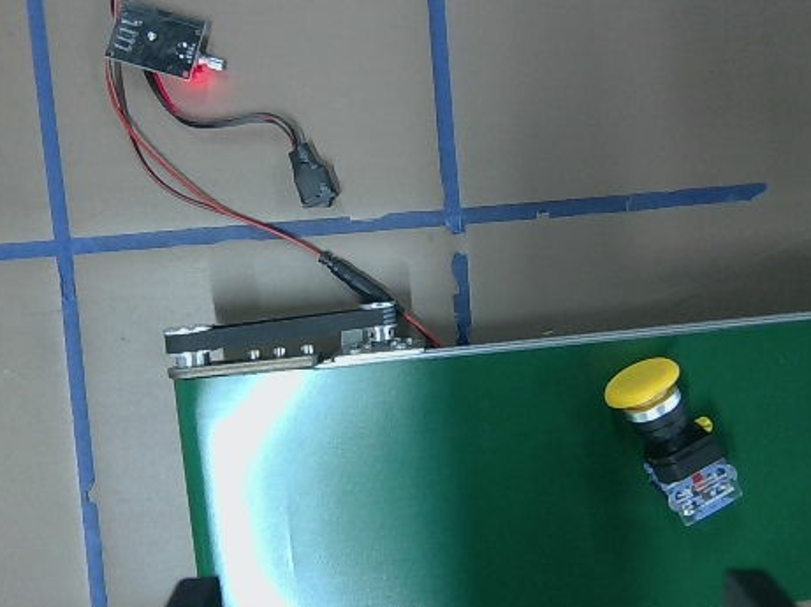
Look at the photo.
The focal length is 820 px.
1. What's the end-to-end length of the yellow button @ 641,384?
The estimated length of the yellow button @ 641,384 is 1.5 inches.
2. What's the distance from my viewpoint to the yellow button @ 641,384?
The distance between the camera and the yellow button @ 641,384 comes out to 16.2 inches.
